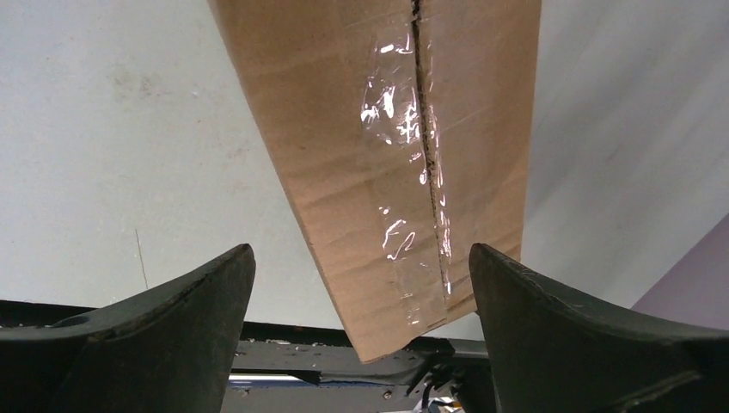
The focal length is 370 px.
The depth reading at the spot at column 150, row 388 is 7.7 centimetres.
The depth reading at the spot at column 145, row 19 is 18.1 centimetres.
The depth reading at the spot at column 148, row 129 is 20.8 centimetres.
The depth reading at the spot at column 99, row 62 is 18.4 centimetres.
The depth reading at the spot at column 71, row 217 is 21.9 centimetres.
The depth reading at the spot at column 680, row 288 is 57.9 centimetres.
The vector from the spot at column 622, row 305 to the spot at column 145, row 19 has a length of 69.0 centimetres.
